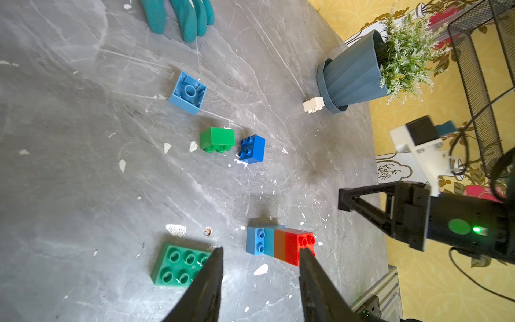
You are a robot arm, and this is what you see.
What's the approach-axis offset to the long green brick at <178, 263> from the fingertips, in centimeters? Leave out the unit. 4.9
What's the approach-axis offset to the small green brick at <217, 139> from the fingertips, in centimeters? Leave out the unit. 13.2
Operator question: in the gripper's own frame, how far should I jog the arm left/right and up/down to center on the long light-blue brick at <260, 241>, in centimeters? right by 0.3, down by 11.6
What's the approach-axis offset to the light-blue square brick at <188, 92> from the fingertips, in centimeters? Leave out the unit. 15.7
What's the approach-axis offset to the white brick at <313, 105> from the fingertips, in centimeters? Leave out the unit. 31.6
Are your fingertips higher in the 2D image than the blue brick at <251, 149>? no
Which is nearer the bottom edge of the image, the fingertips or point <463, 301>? point <463, 301>
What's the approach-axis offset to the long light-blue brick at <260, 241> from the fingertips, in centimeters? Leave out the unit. 10.5
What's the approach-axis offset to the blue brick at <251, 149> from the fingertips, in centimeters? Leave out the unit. 15.9
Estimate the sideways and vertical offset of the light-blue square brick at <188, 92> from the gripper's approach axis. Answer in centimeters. left by 8.3, up by 5.6
